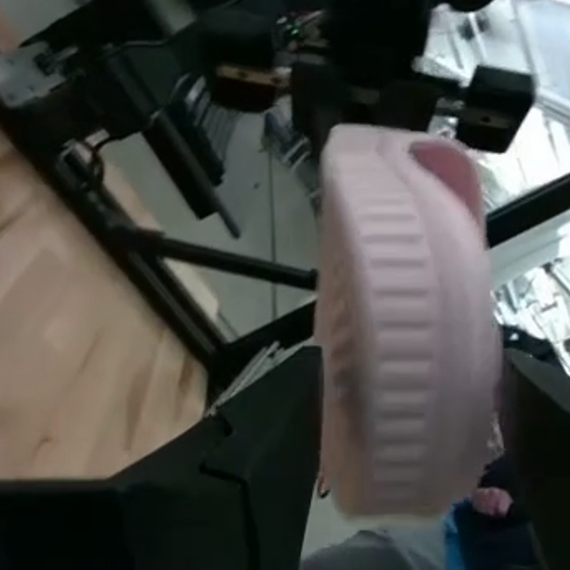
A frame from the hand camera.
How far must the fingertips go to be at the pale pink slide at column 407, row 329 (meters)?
0.016 meters

